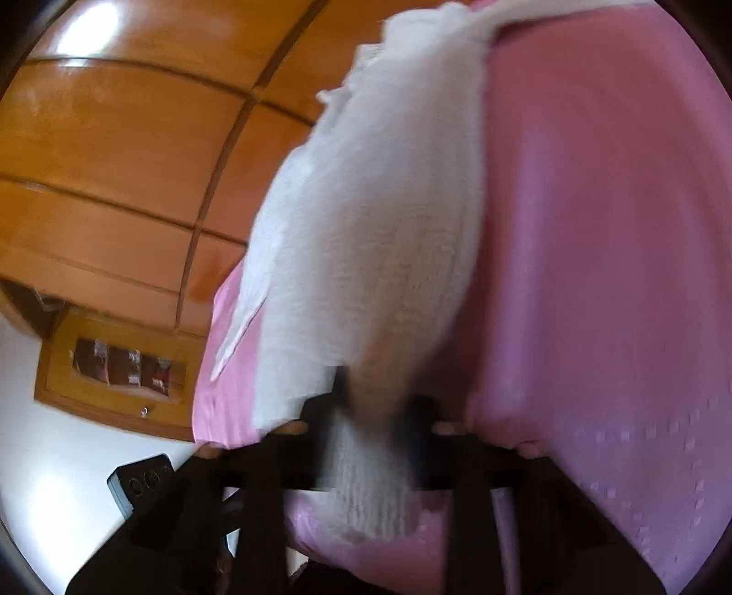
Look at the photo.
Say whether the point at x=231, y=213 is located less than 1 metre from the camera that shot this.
Yes
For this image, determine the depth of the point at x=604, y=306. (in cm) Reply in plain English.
Along the camera's viewing axis, the point at x=604, y=306 is 7.3 centimetres out.
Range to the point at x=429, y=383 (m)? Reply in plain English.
Looking through the camera, the point at x=429, y=383 is about 0.131 metres away.
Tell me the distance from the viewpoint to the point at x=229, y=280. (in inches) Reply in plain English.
The depth of the point at x=229, y=280 is 29.5 inches.
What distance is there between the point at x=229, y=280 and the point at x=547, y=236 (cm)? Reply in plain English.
The direct distance between the point at x=229, y=280 and the point at x=547, y=236 works out to 80.1 centimetres.
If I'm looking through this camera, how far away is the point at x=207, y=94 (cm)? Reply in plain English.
Seen from the camera, the point at x=207, y=94 lies at a depth of 31.9 centimetres.
